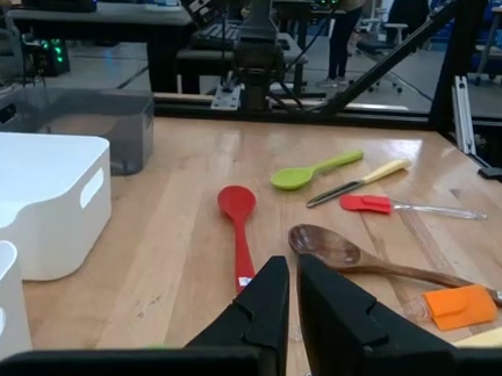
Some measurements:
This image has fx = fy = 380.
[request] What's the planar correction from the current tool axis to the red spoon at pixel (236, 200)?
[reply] left: 0.031 metres / down: 0.088 metres
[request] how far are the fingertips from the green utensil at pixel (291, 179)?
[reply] 0.378 metres
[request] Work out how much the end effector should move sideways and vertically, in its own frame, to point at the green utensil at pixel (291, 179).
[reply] right: 0.036 metres / down: 0.082 metres
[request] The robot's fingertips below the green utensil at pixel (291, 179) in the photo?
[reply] yes
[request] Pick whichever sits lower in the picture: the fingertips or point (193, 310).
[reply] point (193, 310)
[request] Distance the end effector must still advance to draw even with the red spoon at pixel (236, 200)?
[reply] 0.306 metres
